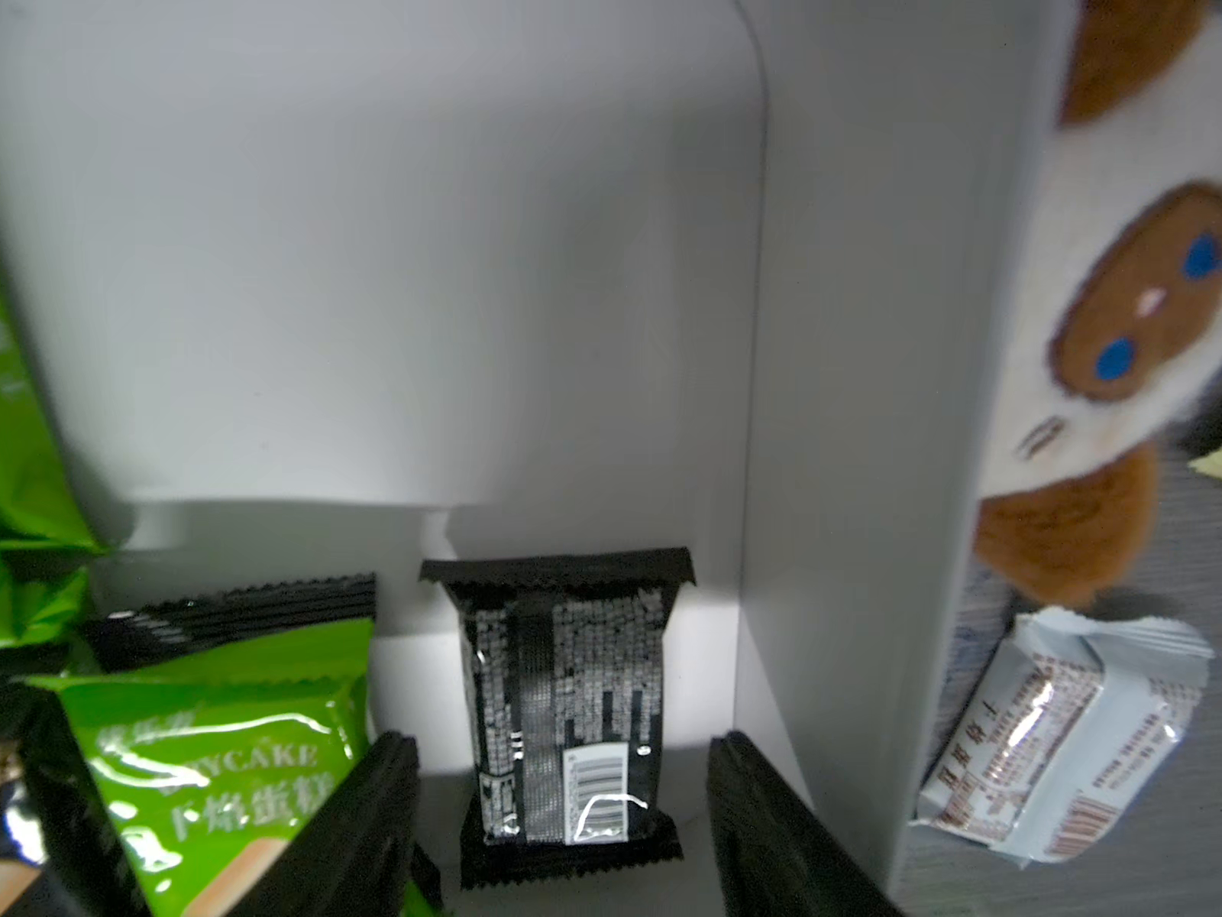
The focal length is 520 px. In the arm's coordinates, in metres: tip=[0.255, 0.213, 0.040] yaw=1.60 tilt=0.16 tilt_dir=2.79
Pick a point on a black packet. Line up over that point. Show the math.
Black packet: pixel (566, 619)
Going straight down, the gripper lands at: (579, 710)
Gap right in the picture ≈ -0.002 m
Gap up in the picture ≈ 0.020 m
Picture right, in the arm's axes = (cos(yaw), sin(yaw)) = (cos(1.60), sin(1.60)) = (-0.029, 1.000)
Picture up, in the arm's axes = (-sin(yaw), cos(yaw)) = (-1.000, -0.029)
Move = gap right * picture right + gap up * picture up = -0.002 * (-0.029, 1.000) + 0.020 * (-1.000, -0.029) = (-0.020, -0.003) m
Target = tip + move = (0.255, 0.213) + (-0.020, -0.003) = (0.235, 0.210) m
Distance to move = sqrt((-0.020)^2 + (-0.003)^2) = 0.02022 m
Lined up before moving (within 0.02 m)? 0.02022 >= 0.02, so no
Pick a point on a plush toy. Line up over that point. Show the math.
Plush toy: pixel (1177, 262)
Going straight down, the gripper lands at: (579, 710)
Gap right in the picture ≈ 0.079 m
Gap up in the picture ≈ 0.081 m
Picture right, in the arm's axes = (cos(yaw), sin(yaw)) = (cos(1.60), sin(1.60)) = (-0.029, 1.000)
Picture up, in the arm's axes = (-sin(yaw), cos(yaw)) = (-1.000, -0.029)
Move = gap right * picture right + gap up * picture up = 0.079 * (-0.029, 1.000) + 0.081 * (-1.000, -0.029) = (-0.083, 0.077) m
Target = tip + move = (0.255, 0.213) + (-0.083, 0.077) = (0.172, 0.290) m
Distance to move = sqrt((-0.083)^2 + 0.077^2) = 0.113 m
Lined up before moving (within 0.02 m)? 0.113 >= 0.02, so no
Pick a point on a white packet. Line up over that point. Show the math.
White packet: pixel (1085, 698)
Going straight down, the gripper lands at: (579, 710)
Gap right in the picture ≈ 0.125 m
Gap up in the picture ≈ -0.012 m (measured parallel to the ground, though from here the point appears above the landing spot)
Picture right, in the arm's axes = (cos(yaw), sin(yaw)) = (cos(1.60), sin(1.60)) = (-0.029, 1.000)
Picture up, in the arm's axes = (-sin(yaw), cos(yaw)) = (-1.000, -0.029)
Move = gap right * picture right + gap up * picture up = 0.125 * (-0.029, 1.000) + (-0.012) * (-1.000, -0.029) = (0.008, 0.125) m
Target = tip + move = (0.255, 0.213) + (0.008, 0.125) = (0.263, 0.338) m
Distance to move = sqrt(0.008^2 + 0.125^2) = 0.125 m
Lined up before moving (within 0.02 m)? 0.125 >= 0.02, so no
